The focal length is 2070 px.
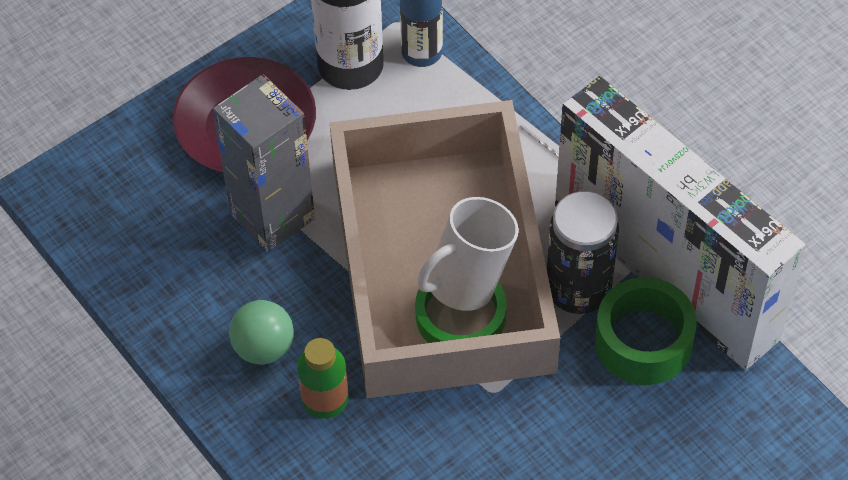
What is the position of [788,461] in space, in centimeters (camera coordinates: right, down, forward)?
(37.0, 22.5, 210.4)

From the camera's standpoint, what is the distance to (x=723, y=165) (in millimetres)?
3240

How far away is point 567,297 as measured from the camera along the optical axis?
2.169m

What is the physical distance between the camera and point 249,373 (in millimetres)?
2166

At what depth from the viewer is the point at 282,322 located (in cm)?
213.2

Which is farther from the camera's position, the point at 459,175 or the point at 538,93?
the point at 538,93

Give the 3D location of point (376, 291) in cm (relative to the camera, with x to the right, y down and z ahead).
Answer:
(-5.1, 5.5, 221.3)

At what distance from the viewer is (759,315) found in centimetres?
206.1

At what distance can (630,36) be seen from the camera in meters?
3.376

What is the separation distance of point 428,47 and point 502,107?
0.144 m

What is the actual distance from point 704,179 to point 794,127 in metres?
1.262

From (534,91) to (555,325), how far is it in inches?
49.56

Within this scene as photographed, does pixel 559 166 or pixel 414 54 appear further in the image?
pixel 414 54

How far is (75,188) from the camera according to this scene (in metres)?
2.292

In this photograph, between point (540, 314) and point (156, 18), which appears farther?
point (156, 18)

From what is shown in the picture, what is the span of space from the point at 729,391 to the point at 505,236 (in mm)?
282

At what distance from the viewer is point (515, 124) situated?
2238 mm
